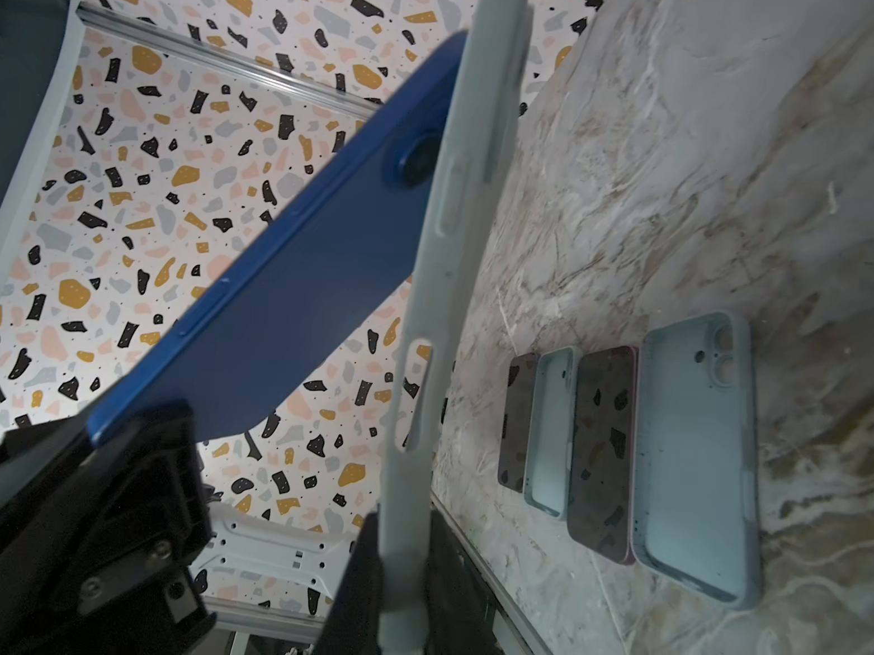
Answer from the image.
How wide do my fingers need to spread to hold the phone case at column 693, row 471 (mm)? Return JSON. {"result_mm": 75}
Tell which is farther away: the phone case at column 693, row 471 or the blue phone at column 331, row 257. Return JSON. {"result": "phone case"}
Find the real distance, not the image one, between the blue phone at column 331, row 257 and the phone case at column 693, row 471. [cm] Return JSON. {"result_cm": 25.2}
